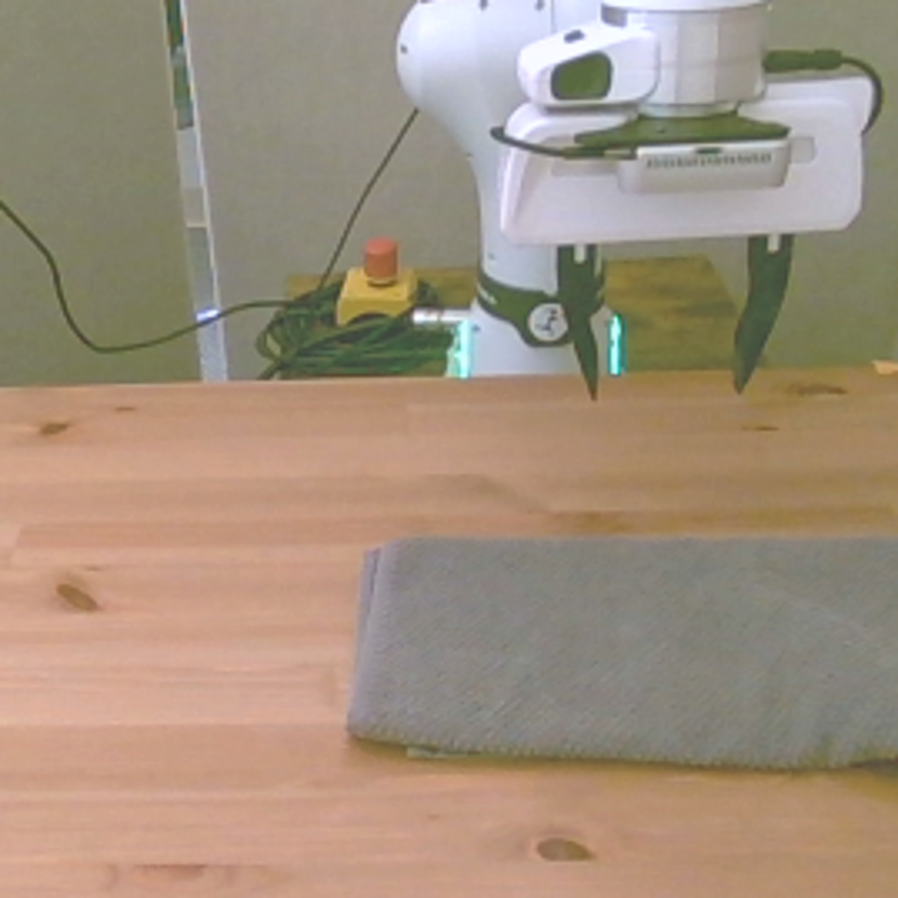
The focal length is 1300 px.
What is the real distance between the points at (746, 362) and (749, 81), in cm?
16.9
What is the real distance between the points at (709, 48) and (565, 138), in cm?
8.5
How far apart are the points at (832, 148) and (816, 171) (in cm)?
1.4
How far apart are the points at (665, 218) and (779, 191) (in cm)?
6.2
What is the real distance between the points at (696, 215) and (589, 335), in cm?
9.0
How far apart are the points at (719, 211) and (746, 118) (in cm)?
5.1
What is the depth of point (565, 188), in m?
0.711
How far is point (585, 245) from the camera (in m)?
0.733
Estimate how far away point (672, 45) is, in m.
0.652
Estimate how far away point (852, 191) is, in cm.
70.9
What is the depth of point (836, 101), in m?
0.687
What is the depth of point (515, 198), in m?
0.711
